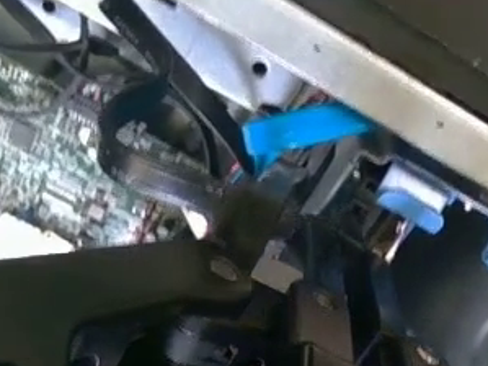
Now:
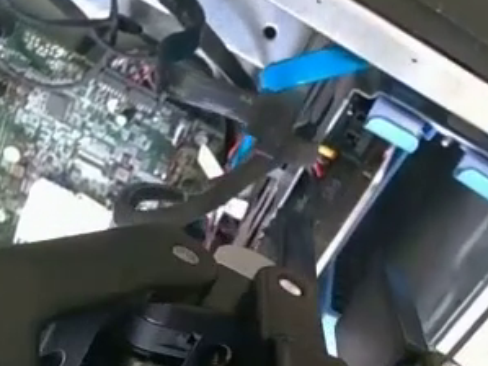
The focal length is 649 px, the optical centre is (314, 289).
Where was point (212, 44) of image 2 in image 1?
[189, 82]
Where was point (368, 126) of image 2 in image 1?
[379, 200]
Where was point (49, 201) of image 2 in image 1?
[14, 238]
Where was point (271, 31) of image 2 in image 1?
[262, 68]
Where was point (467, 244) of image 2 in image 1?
out of view
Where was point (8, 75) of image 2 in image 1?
out of view
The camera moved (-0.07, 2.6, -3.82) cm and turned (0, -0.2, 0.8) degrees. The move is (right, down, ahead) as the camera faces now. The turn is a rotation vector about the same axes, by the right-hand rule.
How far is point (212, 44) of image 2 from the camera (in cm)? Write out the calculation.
Same point in image 1: (189, 82)
Lens distortion: small
With the camera's turn undone = (189, 82) rotated by (0, 0.2, -0.8) degrees = (188, 84)
Parallax in y = 84 - 44 = 40 px
Pixels from centre = 84 - 289 = -205 px
Depth = (focal length * move down - pixels from centre * move ahead) / parallax = (649 * 2.6 - (-205) * (-3.82)) / 40 = (1687.4 - 783.1) / 40 = 904.3 / 40 = 22.6 cm
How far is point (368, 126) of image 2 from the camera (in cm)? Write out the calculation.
Same point in image 1: (379, 200)
Lens distortion: small
With the camera's turn undone = (379, 200) rotated by (0, 0.2, -0.8) degrees = (380, 199)
Parallax in y = 199 - 126 = 73 px
Pixels from centre = 199 - 289 = -90 px
Depth = (focal length * move down - pixels from centre * move ahead) / parallax = (649 * 2.6 - (-90) * (-3.82)) / 73 = (1687.4 - 343.8) / 73 = 1343.6 / 73 = 18.4 cm
